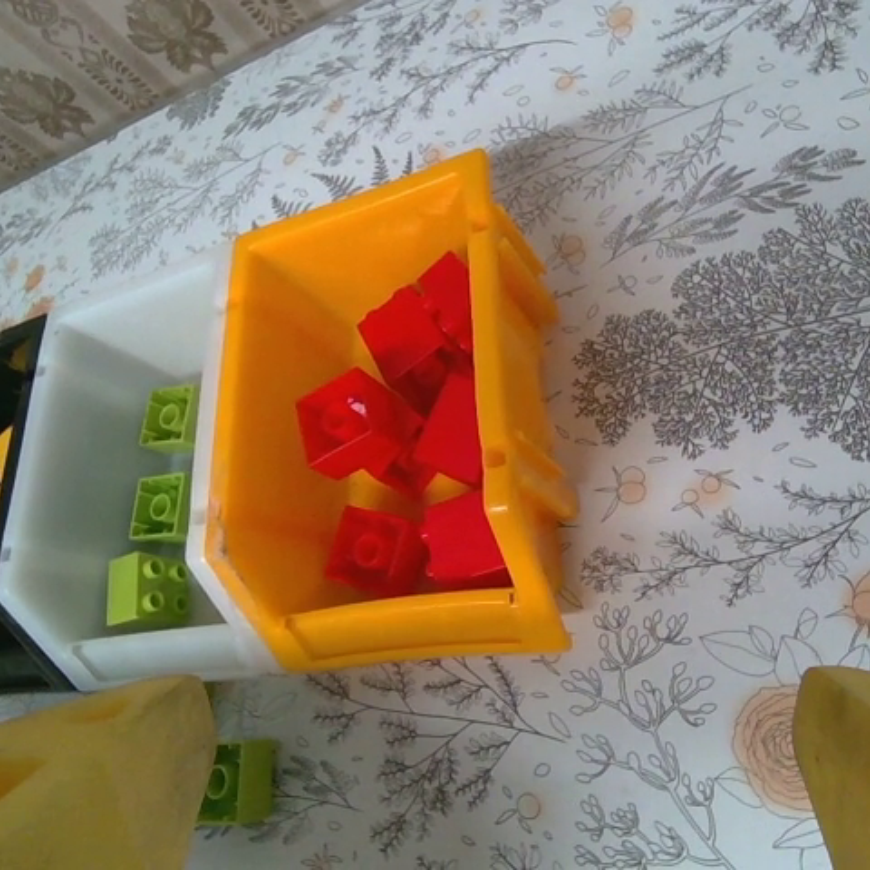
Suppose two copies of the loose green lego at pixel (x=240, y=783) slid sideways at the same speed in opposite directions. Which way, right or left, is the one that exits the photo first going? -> left
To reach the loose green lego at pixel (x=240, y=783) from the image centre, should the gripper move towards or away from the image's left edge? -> towards
